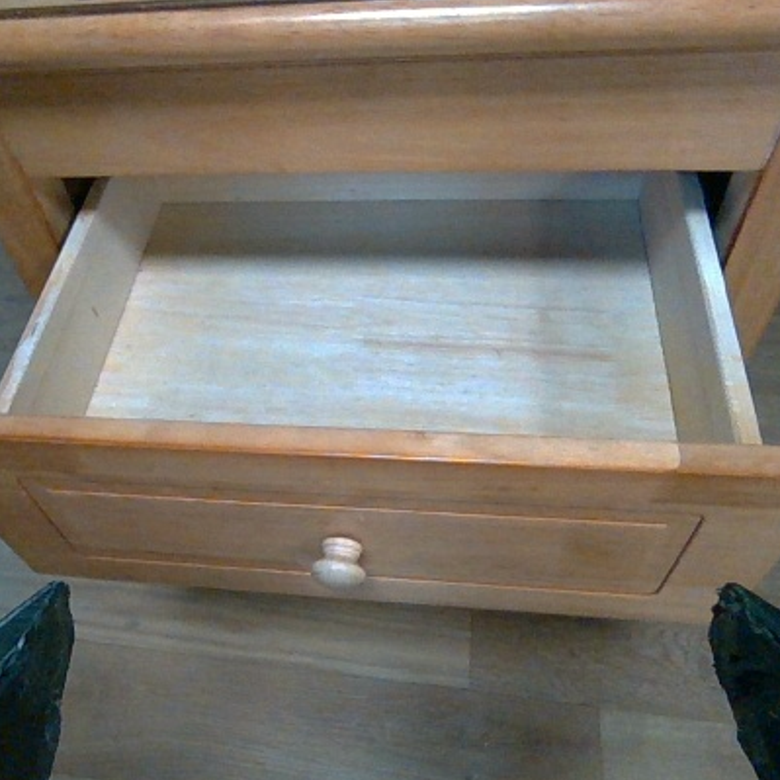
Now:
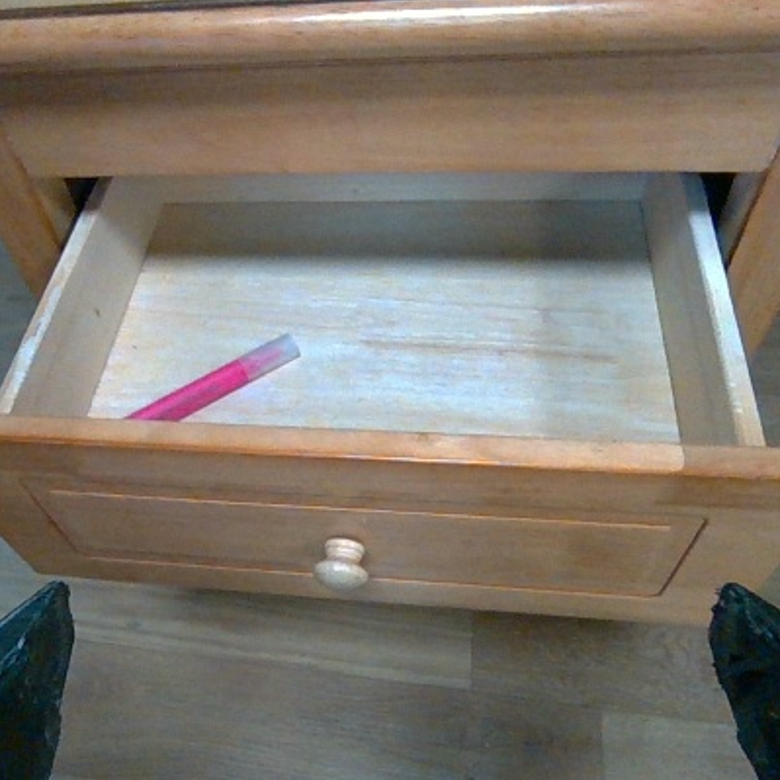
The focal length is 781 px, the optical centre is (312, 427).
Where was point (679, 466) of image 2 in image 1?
[675, 464]
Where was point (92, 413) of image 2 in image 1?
[91, 412]
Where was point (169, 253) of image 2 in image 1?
[166, 252]
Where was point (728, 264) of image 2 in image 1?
[724, 263]
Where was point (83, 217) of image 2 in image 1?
[80, 217]
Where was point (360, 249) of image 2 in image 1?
[358, 248]
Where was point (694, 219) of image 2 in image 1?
[691, 218]
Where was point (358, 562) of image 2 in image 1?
[356, 560]
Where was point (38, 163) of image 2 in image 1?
[35, 163]
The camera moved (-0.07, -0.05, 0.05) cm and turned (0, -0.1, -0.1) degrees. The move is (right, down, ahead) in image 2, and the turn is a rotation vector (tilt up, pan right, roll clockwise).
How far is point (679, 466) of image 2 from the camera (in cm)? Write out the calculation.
Match in image 1: (675, 464)
Lens distortion: small
With the camera's turn undone = (675, 464) rotated by (0, 0.1, 0.1) degrees = (677, 465)
Shift in x = 677 - 679 = -2 px, too small to triangulate
Estimated depth ~ 27.5 cm
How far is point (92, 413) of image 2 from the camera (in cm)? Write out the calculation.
Match in image 1: (91, 412)
Lens distortion: small
With the camera's turn undone = (91, 412) rotated by (0, 0.1, 0.1) degrees = (92, 412)
Shift in y = 412 - 413 = -1 px, too small to triangulate
Estimated depth ~ 45.5 cm
